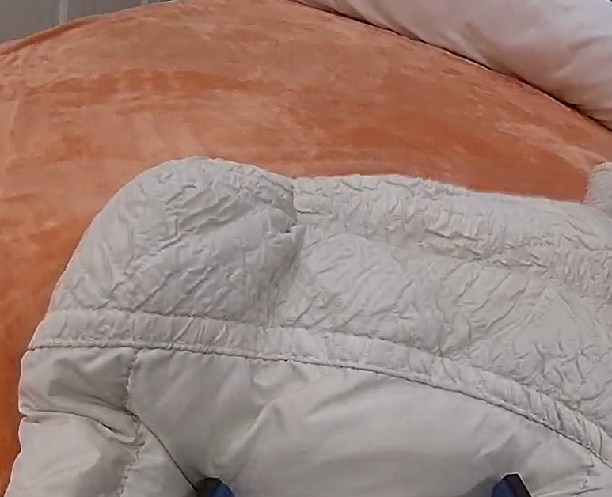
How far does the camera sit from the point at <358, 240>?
approximately 137 millimetres
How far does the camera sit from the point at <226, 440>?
approximately 104 millimetres
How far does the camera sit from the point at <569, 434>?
approximately 111 millimetres
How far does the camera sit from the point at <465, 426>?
approximately 105 millimetres
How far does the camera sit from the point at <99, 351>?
approximately 98 millimetres
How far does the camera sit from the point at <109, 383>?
approximately 98 millimetres
